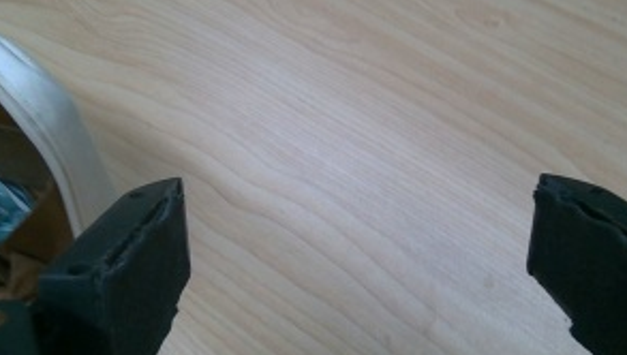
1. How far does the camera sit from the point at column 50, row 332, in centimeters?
6.5cm.
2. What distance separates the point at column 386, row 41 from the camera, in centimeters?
27.9cm.
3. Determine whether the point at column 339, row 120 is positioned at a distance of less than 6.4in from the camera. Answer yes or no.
No.
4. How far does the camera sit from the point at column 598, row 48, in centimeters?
27.3cm.
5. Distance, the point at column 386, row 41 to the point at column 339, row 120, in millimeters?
65mm.
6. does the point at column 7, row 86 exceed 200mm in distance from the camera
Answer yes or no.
No.
